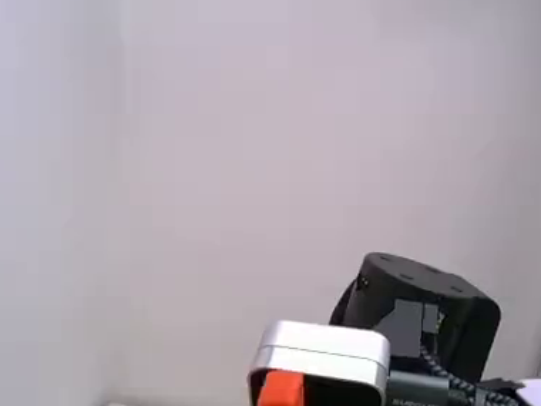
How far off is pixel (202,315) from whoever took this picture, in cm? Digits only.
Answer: 100.8
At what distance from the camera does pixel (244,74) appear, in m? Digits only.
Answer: 0.917
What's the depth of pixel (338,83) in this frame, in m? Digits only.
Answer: 0.894
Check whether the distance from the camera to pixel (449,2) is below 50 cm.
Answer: No
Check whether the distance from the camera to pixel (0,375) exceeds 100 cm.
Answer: No
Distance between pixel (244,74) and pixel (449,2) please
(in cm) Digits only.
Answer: 33.1
